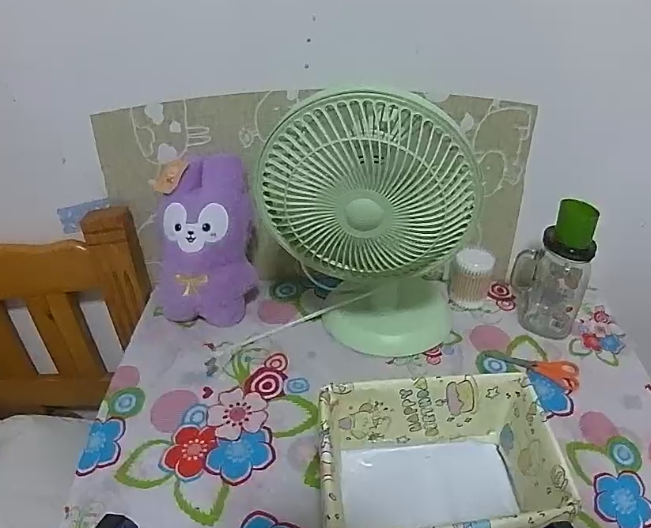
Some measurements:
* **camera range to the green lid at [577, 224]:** 53 cm
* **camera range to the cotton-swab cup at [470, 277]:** 64 cm
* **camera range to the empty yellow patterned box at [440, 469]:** 43 cm
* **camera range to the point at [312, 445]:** 47 cm
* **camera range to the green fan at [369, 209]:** 44 cm
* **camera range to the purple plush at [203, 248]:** 61 cm
